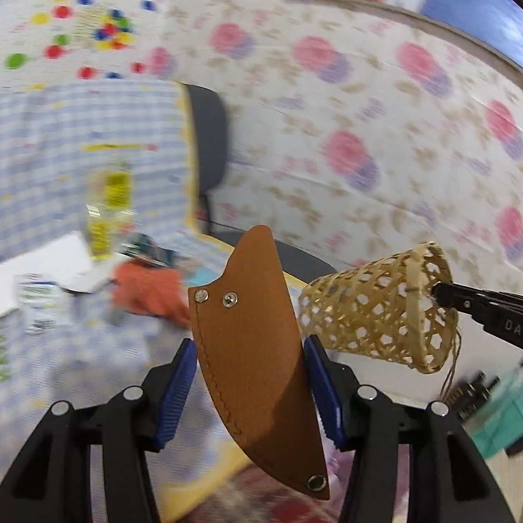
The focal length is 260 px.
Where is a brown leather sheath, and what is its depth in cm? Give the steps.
Position in the image: (255, 354)
Edges: (205, 382), (304, 360)
Size in the image = sqrt((304 - 205)^2 + (382 - 360)^2) = 101 px
True size: about 4.7 cm
Distance = focal length * true size / size in the image = 260 * 4.7 / 101 = 12.1 cm
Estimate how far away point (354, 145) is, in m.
0.508
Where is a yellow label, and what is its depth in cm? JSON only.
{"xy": [118, 190], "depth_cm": 40.2}
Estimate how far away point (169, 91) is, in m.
0.416
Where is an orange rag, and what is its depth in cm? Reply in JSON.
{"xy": [150, 292], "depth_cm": 28.5}
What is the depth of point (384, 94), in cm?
41.5
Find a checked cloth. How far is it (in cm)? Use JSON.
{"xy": [41, 376], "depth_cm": 18.0}
